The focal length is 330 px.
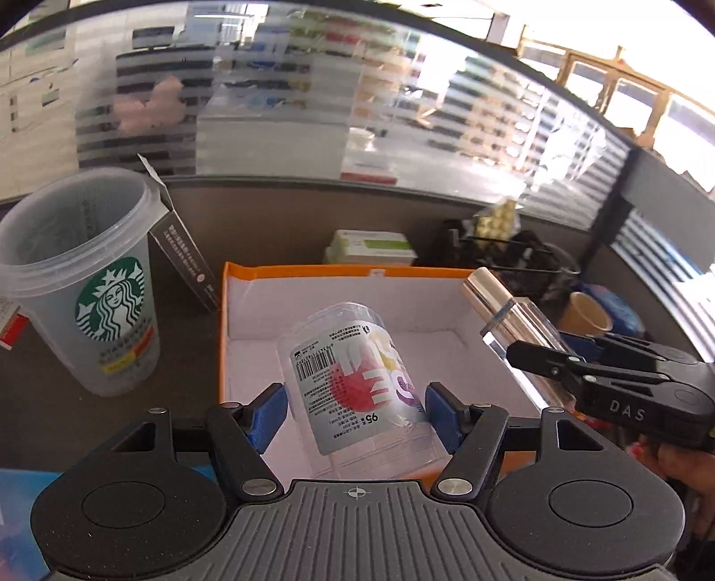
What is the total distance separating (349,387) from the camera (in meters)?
0.12

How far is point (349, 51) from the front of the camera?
264 mm

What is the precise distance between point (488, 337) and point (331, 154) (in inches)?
10.26

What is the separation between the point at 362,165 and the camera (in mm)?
366

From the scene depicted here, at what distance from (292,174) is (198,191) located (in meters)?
0.11

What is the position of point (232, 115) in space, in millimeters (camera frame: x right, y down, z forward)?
(-129, -197, 285)

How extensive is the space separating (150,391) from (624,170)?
32.32 inches

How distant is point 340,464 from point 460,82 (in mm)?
397

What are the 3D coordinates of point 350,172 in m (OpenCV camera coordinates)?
(-0.009, -0.159, 0.370)

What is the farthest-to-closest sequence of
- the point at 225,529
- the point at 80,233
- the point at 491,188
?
the point at 491,188 → the point at 80,233 → the point at 225,529

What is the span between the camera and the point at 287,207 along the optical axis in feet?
1.22

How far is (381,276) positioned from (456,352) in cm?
15.1

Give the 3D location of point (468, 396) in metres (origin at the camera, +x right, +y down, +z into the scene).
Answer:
(0.126, 0.101, 0.354)

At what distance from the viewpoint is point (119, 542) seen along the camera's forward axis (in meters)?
0.04

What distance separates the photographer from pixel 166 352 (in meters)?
0.31

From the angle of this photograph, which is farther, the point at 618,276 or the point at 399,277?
the point at 618,276

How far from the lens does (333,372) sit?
12.6 cm

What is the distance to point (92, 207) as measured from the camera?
22.8 centimetres

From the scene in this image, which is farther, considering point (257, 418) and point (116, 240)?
point (116, 240)

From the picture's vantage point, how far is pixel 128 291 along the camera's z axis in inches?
8.16

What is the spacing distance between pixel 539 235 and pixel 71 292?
24.70 inches

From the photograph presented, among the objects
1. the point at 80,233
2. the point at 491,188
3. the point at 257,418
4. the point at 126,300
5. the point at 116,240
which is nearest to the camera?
the point at 257,418
